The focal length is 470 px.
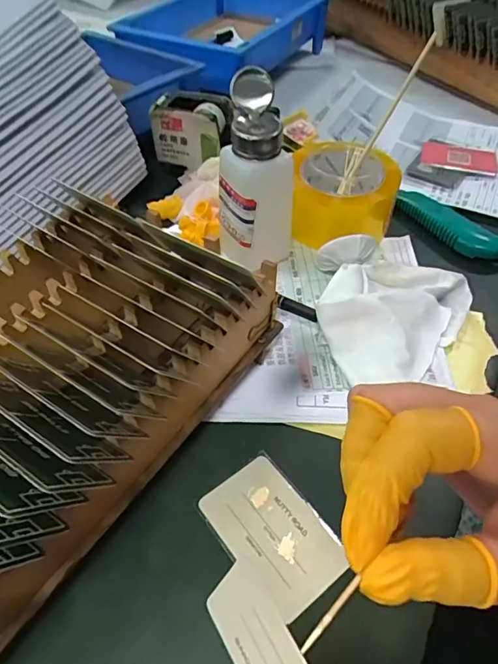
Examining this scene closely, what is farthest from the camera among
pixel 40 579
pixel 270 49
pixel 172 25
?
pixel 172 25

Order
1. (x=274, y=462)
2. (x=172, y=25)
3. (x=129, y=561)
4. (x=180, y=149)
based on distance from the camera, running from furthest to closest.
(x=172, y=25) → (x=180, y=149) → (x=274, y=462) → (x=129, y=561)

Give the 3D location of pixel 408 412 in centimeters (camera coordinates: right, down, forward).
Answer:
(5.5, 2.8, 16.0)

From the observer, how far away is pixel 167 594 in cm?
25.9

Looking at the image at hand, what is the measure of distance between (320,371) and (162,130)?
1.033 feet

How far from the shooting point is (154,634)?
0.247 metres

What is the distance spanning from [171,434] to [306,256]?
0.762ft

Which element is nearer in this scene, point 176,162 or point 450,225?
point 450,225

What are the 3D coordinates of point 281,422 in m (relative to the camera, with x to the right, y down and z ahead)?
(0.023, 0.064, 0.330)

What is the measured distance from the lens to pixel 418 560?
0.143 metres

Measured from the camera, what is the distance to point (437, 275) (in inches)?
16.28

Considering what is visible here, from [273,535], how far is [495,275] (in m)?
0.323

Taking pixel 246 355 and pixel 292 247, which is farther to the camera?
pixel 292 247

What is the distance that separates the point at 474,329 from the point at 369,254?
108 millimetres

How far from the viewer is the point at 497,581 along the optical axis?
5.69 inches

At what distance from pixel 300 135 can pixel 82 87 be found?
0.272m

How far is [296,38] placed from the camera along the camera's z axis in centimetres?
68.7

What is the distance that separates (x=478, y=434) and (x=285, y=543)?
16.3cm

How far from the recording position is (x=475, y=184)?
51.7cm

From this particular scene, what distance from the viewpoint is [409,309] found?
377 millimetres

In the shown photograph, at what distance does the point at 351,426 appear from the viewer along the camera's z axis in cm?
17.2

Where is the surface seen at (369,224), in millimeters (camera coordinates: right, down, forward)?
(124, -110, 479)

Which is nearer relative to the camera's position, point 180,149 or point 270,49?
point 180,149
